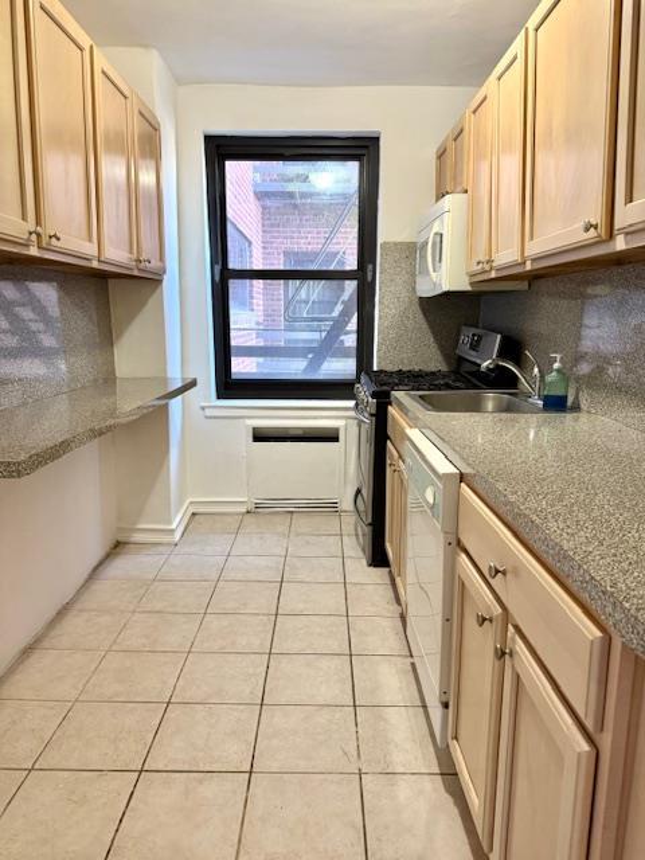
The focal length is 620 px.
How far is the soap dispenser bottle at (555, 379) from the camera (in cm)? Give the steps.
Edge pixels: (557, 353), (554, 411)
Actual size ≈ 20.5 cm
Apparent size = sqrt((557 - 554)^2 + (411 - 353)^2) = 58 px
Depth = focal length * actual size / apparent size = 620 * 20.5 / 58 = 219.1 cm
